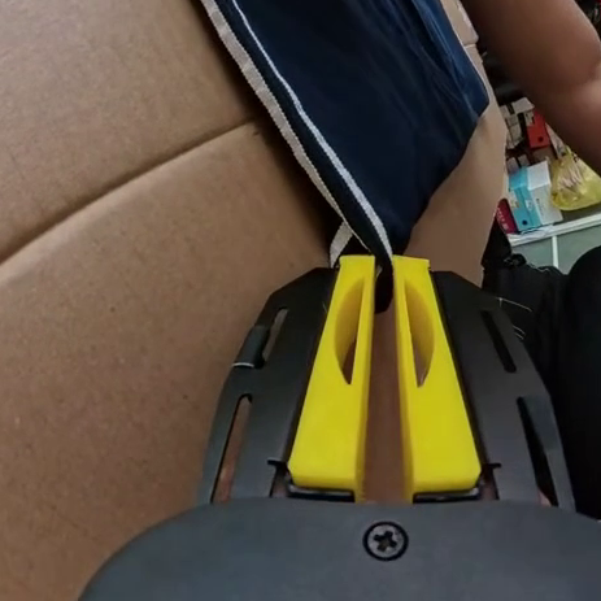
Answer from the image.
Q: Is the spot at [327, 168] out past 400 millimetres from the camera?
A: no
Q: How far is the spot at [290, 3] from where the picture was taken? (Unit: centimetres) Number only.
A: 20
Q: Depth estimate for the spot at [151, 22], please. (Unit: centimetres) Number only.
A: 16
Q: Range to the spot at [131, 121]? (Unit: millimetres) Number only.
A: 155
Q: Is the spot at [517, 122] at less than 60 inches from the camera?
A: no
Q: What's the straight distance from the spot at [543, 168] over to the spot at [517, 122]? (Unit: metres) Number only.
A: 0.44
